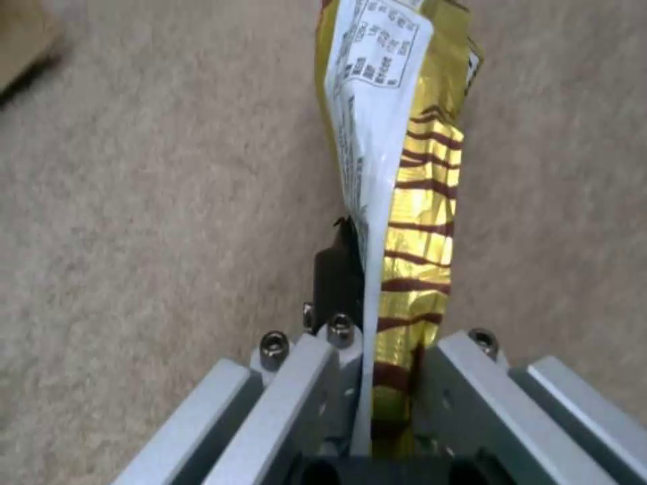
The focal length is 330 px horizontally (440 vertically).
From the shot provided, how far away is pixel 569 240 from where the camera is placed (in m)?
0.141

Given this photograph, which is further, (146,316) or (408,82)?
(146,316)

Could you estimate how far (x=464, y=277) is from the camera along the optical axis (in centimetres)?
14.0

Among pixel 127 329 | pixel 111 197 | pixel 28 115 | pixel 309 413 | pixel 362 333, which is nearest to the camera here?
pixel 309 413

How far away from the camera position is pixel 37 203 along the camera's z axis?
0.182 m

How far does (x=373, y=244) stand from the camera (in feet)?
0.338

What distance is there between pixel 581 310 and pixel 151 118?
0.768 ft

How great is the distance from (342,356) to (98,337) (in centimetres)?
12.1

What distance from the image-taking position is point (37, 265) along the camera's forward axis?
16.5 cm

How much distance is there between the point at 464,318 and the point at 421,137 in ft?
0.202

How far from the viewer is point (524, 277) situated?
137 millimetres

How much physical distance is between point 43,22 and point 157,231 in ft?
0.500

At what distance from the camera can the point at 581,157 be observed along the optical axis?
6.21 inches

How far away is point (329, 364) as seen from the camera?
0.080m

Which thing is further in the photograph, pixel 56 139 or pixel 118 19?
pixel 118 19

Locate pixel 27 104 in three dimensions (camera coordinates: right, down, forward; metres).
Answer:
(-0.198, -0.070, 0.218)

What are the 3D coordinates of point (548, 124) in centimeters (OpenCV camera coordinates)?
(11.6, -4.6, 16.8)

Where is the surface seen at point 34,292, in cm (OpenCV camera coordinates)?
(-14.1, 1.8, 15.9)

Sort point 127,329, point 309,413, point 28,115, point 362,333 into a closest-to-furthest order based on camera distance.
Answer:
point 309,413 < point 362,333 < point 127,329 < point 28,115

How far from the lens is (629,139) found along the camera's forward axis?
0.521ft

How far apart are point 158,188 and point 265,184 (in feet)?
0.196

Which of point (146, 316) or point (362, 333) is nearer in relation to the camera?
point (362, 333)
